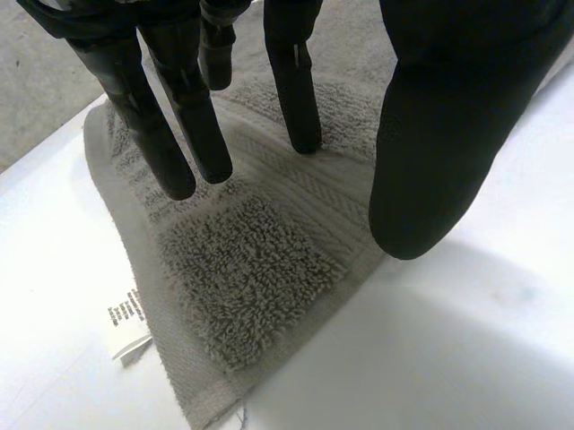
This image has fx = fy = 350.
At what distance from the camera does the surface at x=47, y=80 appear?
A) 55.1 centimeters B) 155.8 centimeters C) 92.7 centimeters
A
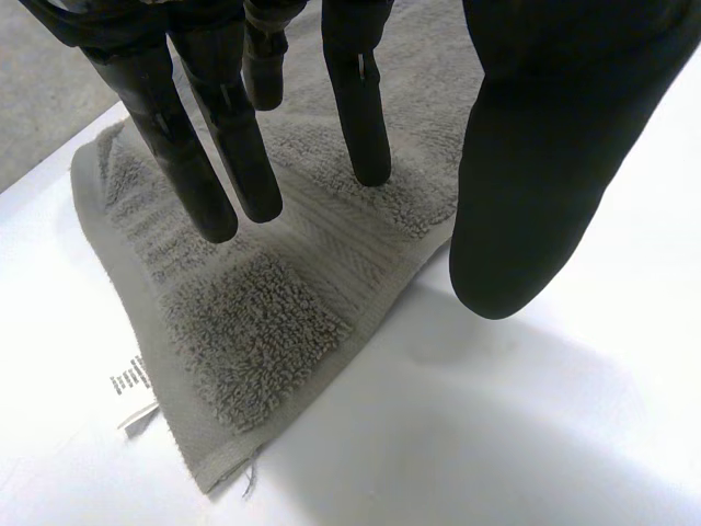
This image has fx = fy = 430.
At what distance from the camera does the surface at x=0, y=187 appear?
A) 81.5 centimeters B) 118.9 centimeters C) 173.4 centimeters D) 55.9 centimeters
D
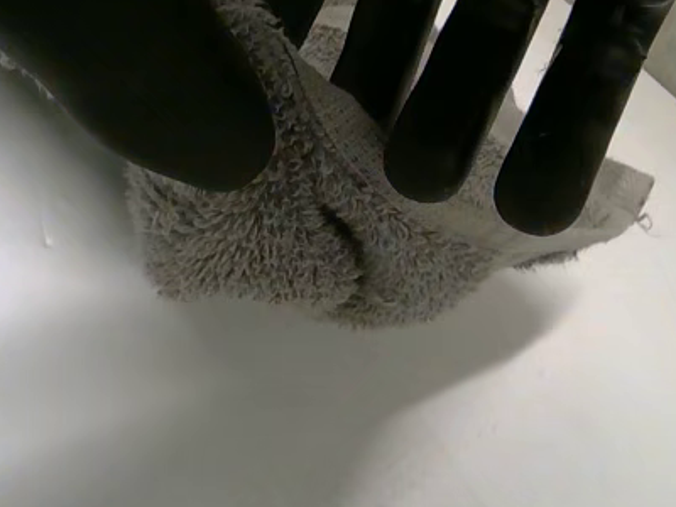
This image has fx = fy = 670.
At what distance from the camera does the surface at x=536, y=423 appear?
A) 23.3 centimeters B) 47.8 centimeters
A
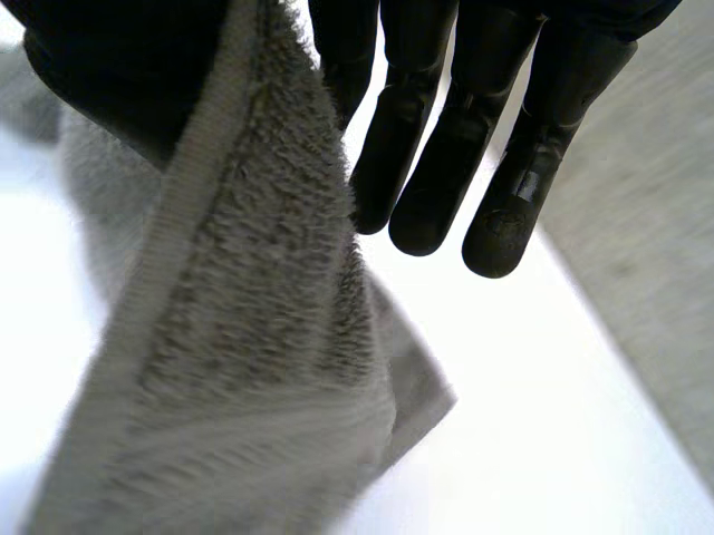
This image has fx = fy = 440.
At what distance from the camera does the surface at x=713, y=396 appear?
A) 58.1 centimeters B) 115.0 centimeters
A
